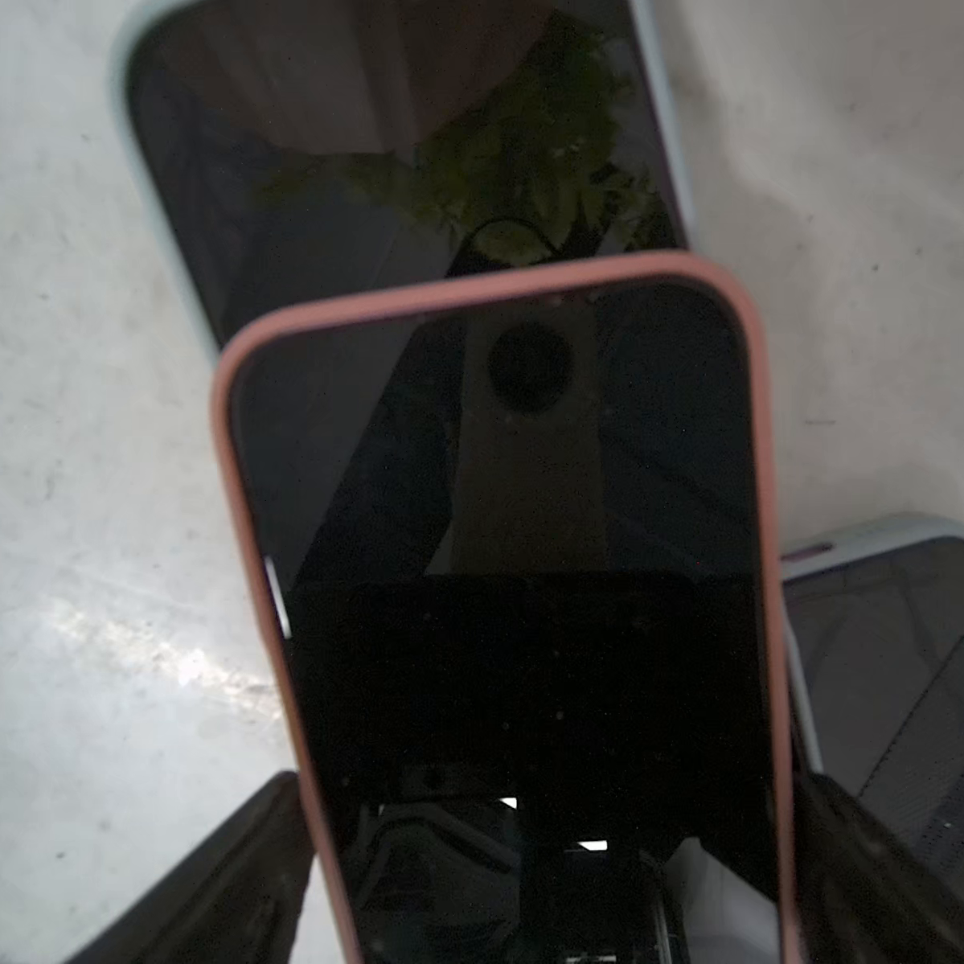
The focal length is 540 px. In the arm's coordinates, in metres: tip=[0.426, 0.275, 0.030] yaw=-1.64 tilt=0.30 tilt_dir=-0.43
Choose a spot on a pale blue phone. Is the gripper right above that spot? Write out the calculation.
Pale blue phone: pixel (378, 124)
Going straight down, the gripper lands at: (544, 748)
Offset right in the picture ≈ -0.026 m
Offset up in the picture ≈ 0.100 m
Picture right, in the arm's axes = (cos(yaw), sin(yaw)) = (cos(-1.64), sin(-1.64)) = (-0.069, -0.998)
Picture up, in the arm's axes = (-sin(yaw), cos(yaw)) = (0.998, -0.069)
Move = offset right × picture right + offset up × picture up = -0.026 × (-0.069, -0.998) + 0.100 × (0.998, -0.069) = (0.102, 0.019) m
Goal = tip + move = (0.426, 0.275) + (0.102, 0.019) = (0.528, 0.294) m
Length of the move = √(0.102² + 0.019²) = 0.104 m
Lined up (within 0.02 m)? 0.104 ≥ 0.02, so no
